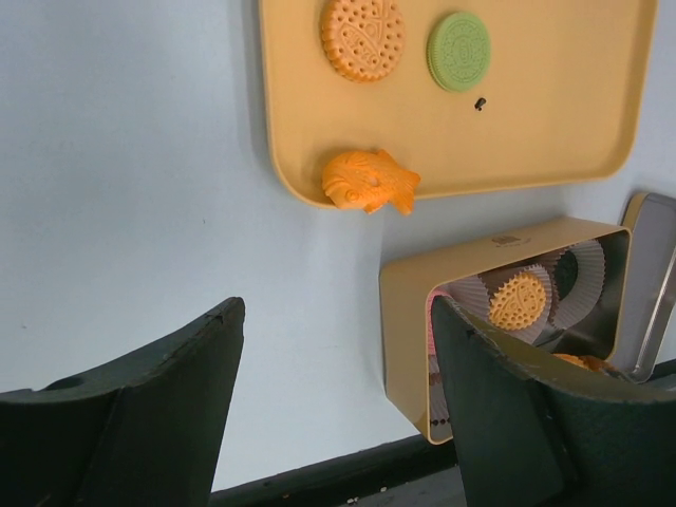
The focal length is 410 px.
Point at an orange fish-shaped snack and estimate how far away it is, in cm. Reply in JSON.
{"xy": [362, 180], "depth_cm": 22.1}
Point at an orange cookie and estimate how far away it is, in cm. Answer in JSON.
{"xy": [362, 31], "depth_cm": 21.4}
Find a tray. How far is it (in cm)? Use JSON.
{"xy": [562, 85], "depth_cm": 30.0}
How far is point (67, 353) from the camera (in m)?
0.202
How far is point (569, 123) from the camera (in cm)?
31.2
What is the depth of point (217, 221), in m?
0.218
